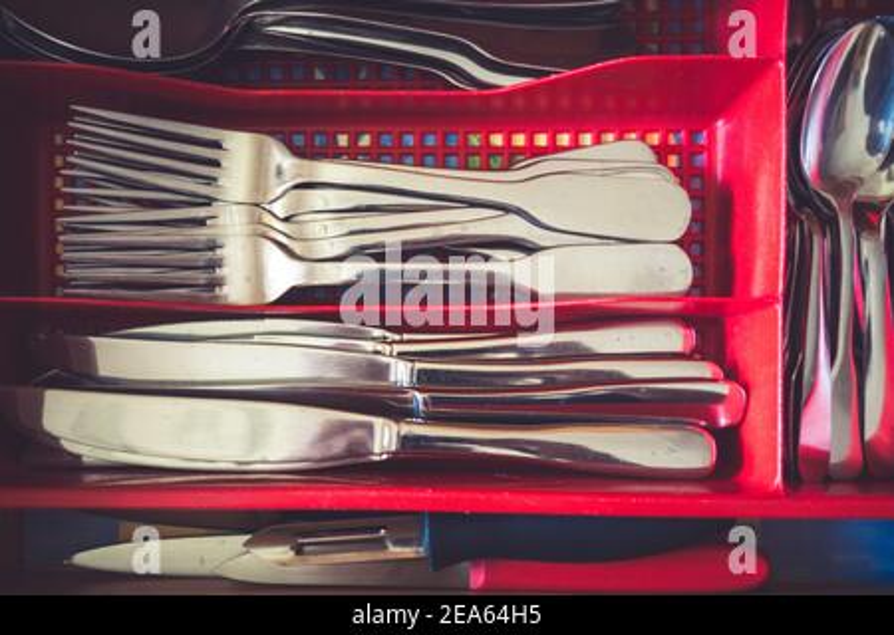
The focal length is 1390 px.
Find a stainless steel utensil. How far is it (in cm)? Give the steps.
Position in the image: (475, 401)
Edges: (40, 383), (744, 407)
Apparent size = sqrt((744 - 40)^2 + (407 - 383)^2) = 704 px
Real size: about 22.3 cm
Distance = focal length * real size / apparent size = 1390 * 22.3 / 704 = 44.0 cm
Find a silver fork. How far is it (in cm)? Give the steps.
Position in the image: (287, 272)
Edges: (60, 272), (686, 266)
Apparent size = sqrt((686 - 60)^2 + (272 - 266)^2) = 626 px
Real size: about 20.1 cm
Distance = focal length * real size / apparent size = 1390 * 20.1 / 626 = 44.6 cm
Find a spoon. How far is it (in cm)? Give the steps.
Position in the image: (807, 284)
Edges: (807, 42), (811, 479)
Apparent size = sqrt((811 - 807)^2 + (479 - 42)^2) = 437 px
Real size: about 14.1 cm
Distance = focal length * real size / apparent size = 1390 * 14.1 / 437 = 44.8 cm
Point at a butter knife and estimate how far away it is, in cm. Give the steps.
Position in the image: (340, 364)
Edges: (36, 352), (722, 376)
Apparent size = sqrt((722 - 36)^2 + (376 - 352)^2) = 686 px
Real size: about 21.8 cm
Distance = focal length * real size / apparent size = 1390 * 21.8 / 686 = 44.2 cm
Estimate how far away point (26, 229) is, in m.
0.48
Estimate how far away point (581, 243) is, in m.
0.45
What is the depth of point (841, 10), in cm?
47.8
